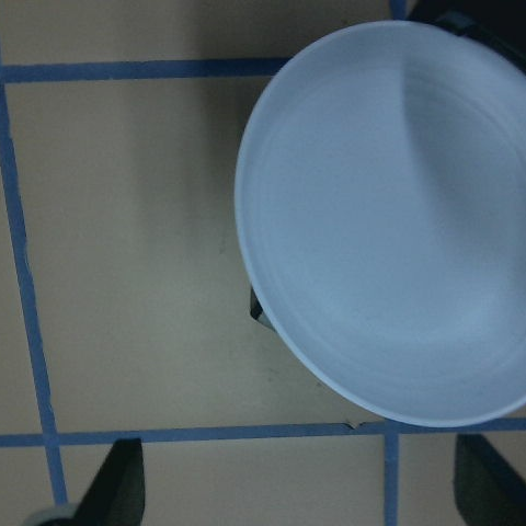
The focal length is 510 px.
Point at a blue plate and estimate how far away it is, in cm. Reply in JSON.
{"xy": [416, 218], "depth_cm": 29.0}
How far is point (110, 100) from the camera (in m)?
0.30
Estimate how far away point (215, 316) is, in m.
0.33
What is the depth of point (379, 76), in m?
0.27
